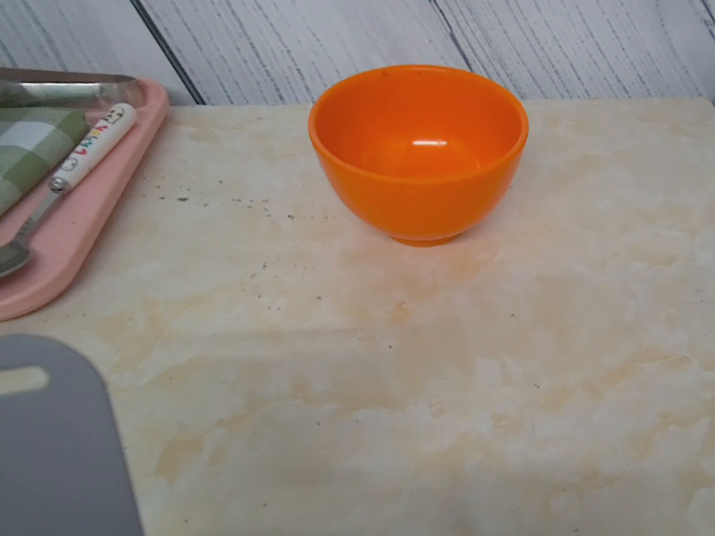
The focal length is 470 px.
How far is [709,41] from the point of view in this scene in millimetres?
325

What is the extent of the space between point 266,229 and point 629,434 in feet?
0.71

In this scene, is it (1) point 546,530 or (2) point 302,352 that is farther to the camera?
(2) point 302,352

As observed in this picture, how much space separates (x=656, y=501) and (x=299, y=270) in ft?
0.65

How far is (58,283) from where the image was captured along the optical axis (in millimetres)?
264

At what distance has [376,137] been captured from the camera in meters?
0.28

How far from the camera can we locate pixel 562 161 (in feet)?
1.04

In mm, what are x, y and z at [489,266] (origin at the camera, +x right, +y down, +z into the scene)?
(72, 0, 250)

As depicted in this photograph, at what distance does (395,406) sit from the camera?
7.83 inches

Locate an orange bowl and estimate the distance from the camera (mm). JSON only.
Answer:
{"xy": [418, 150], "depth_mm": 288}

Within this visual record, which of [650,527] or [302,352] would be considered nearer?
[650,527]

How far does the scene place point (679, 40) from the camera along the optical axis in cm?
33.0

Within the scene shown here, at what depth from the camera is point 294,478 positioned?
0.601ft

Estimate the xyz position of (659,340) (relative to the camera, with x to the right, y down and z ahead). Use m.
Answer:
(0.148, 0.032, 0.203)

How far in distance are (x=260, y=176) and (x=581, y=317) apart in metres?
0.21

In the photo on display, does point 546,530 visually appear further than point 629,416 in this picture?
No

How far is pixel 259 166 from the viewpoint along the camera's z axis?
13.03 inches

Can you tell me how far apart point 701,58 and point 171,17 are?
383mm
